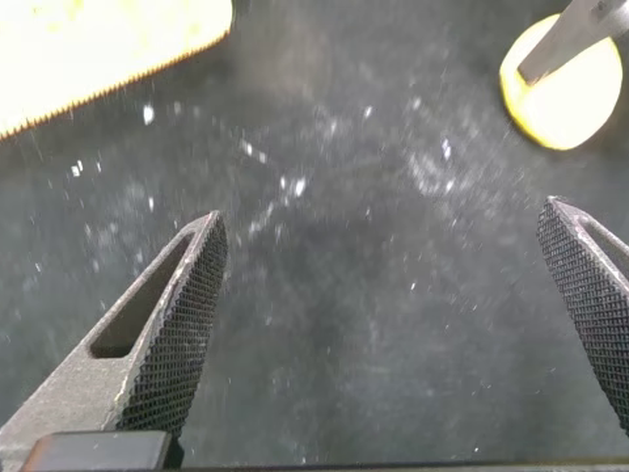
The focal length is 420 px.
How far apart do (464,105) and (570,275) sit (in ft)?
0.675

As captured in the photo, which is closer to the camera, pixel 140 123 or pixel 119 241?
pixel 119 241

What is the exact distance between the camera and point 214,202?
22.8 centimetres

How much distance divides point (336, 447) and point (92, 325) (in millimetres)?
126

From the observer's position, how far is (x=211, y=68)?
0.252 metres

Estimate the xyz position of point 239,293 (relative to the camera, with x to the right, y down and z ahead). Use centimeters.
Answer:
(-3.7, 2.8, 21.5)

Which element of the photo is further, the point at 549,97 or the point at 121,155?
the point at 549,97

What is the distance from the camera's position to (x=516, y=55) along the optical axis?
26.1 cm

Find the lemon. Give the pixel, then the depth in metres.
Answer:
[566,92], 0.248 metres

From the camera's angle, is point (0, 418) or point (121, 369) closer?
point (121, 369)

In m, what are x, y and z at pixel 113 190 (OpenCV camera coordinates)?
(-0.100, -0.023, 0.221)

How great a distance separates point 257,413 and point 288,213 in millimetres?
102

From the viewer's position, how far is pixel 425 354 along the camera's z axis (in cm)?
22.1

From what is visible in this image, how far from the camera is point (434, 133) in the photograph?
0.879 ft

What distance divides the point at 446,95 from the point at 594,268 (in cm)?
21.5

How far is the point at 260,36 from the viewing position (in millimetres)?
266

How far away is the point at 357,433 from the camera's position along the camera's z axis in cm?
20.3

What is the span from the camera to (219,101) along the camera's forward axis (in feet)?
0.809
